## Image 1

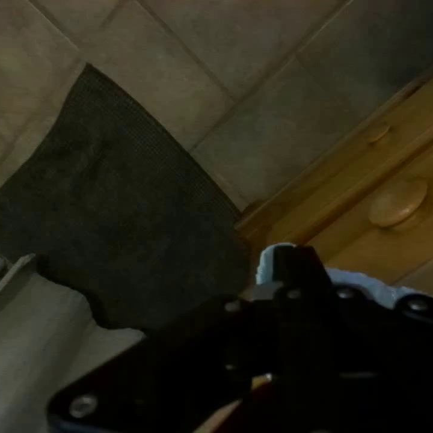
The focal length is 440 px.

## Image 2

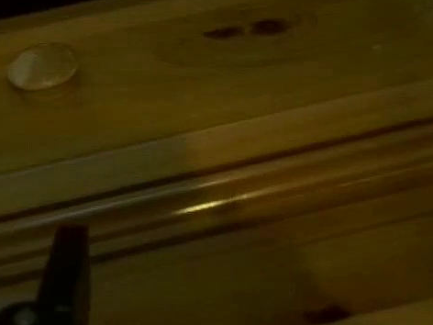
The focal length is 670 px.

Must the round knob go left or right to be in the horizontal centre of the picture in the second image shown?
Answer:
Right
